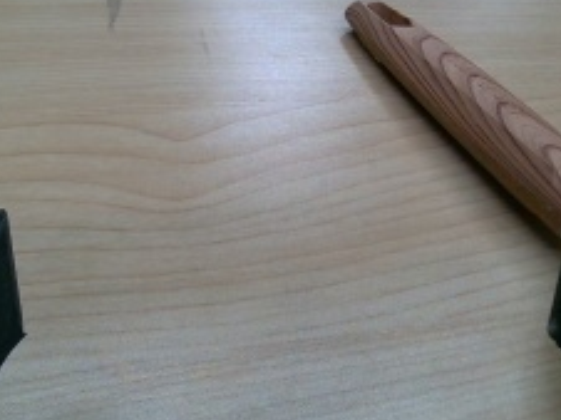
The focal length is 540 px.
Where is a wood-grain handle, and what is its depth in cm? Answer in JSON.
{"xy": [539, 165], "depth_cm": 14.1}
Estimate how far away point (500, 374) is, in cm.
12.3
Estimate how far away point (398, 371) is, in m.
0.123
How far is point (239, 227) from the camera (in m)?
0.147
